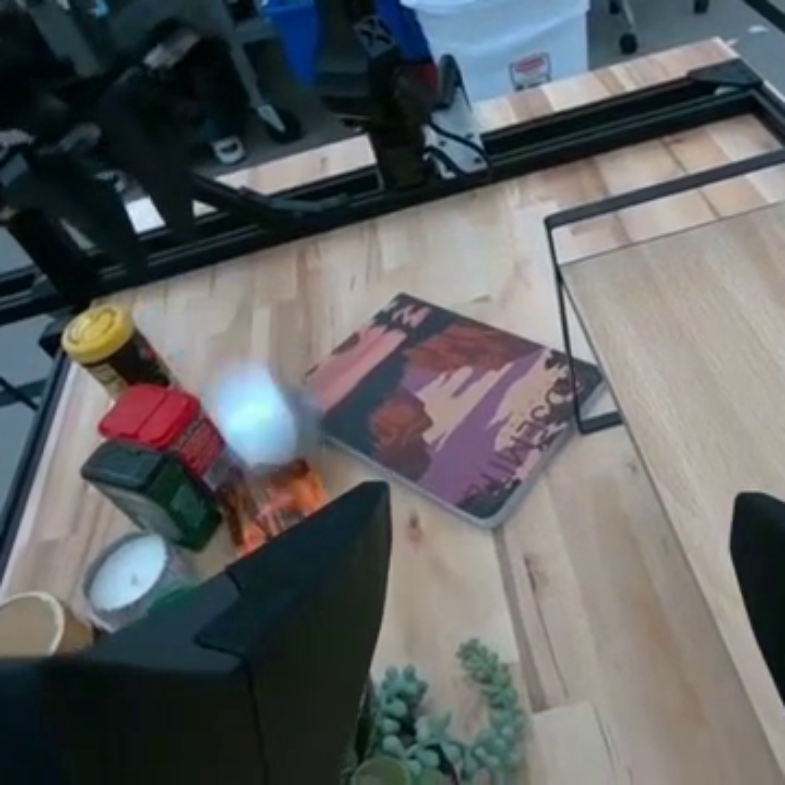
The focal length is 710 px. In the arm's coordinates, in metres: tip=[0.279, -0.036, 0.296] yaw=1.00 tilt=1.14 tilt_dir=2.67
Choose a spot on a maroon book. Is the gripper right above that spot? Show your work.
Maroon book: at (445, 400)
Where the gripper would land: below the picture
Offset right in the picture ≈ -0.113 m
Offset up in the picture ≈ 0.310 m
Picture right, in the arm's axes = (cos(yaw), sin(yaw)) = (cos(1.00), sin(1.00)) = (0.540, 0.841)
Picture up, in the arm's axes = (-sin(yaw), cos(yaw)) = (-0.841, 0.540)
Move = offset right × picture right + offset up × picture up = -0.113 × (0.540, 0.841) + 0.310 × (-0.841, 0.540) = (-0.322, 0.072) m
New position = tip + move = (0.279, -0.036) + (-0.322, 0.072) = (-0.043, 0.036) m
Distance to move = √((-0.322)² + 0.072²) = 0.330 m
Lined up (within 0.02 m)? 0.330 ≥ 0.02, so no
